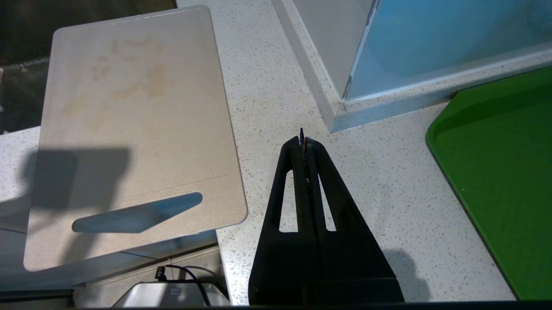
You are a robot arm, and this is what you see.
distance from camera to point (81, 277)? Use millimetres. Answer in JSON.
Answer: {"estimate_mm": 869}
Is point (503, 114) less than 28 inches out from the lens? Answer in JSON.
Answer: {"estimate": true}
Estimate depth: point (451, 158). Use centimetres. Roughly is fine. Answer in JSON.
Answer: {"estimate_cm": 35}
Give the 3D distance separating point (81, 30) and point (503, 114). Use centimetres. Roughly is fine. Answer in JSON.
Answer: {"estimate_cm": 65}
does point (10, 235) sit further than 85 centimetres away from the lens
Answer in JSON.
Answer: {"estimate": false}
